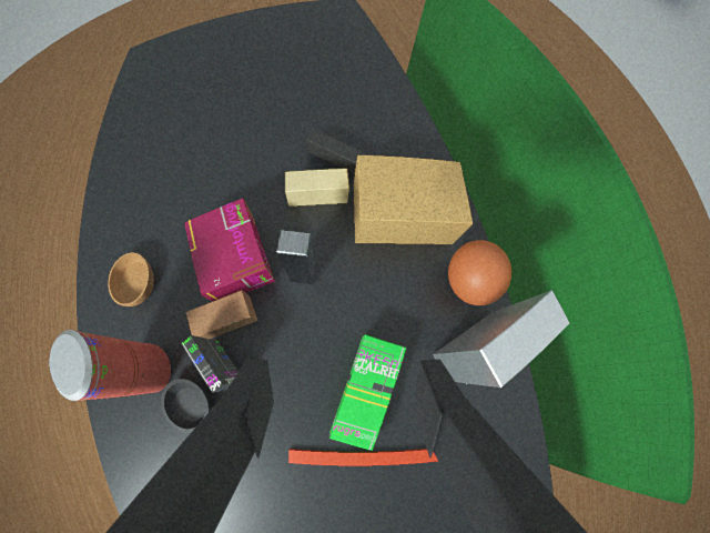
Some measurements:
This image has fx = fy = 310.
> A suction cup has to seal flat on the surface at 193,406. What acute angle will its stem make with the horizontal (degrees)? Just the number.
90
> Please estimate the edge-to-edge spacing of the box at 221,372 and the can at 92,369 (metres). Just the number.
0.049
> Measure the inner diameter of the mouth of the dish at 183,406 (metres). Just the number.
0.047
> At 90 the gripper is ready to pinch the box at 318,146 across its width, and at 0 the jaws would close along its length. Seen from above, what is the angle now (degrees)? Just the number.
30
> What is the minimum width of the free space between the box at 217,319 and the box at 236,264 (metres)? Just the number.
0.004
